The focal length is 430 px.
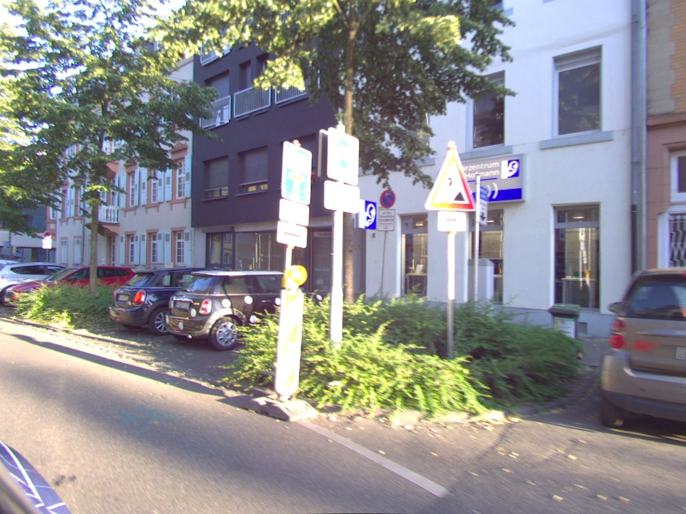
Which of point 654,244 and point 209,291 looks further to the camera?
point 654,244

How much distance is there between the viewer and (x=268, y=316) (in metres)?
6.84

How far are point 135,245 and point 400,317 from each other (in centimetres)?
2092

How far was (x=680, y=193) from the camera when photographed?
8.37 m

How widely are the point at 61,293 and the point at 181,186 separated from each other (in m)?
9.03

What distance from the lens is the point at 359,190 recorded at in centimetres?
580

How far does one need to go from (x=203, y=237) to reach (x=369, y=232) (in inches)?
366

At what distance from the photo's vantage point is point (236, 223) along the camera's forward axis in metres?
17.3

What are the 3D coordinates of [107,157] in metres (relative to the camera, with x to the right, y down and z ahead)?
(-6.13, -2.52, 11.44)

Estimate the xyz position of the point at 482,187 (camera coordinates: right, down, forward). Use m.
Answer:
(3.53, -1.70, 10.63)

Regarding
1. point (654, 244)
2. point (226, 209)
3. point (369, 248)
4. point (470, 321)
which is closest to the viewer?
point (470, 321)

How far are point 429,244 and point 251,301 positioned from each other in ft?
18.6

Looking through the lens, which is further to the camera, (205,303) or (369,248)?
(369,248)

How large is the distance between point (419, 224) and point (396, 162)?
5.45 meters

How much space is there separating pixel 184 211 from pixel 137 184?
483cm

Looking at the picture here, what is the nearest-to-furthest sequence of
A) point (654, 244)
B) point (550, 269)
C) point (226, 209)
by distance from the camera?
point (654, 244) < point (550, 269) < point (226, 209)

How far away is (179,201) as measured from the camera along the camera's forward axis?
67.1 feet

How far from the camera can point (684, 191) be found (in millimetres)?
8354

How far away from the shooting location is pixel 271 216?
52.2 ft

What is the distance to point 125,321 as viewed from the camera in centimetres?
910

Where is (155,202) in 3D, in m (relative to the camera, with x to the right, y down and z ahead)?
(-9.58, -2.73, 22.37)

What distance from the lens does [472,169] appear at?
10.8 metres

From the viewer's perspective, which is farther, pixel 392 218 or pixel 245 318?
pixel 392 218
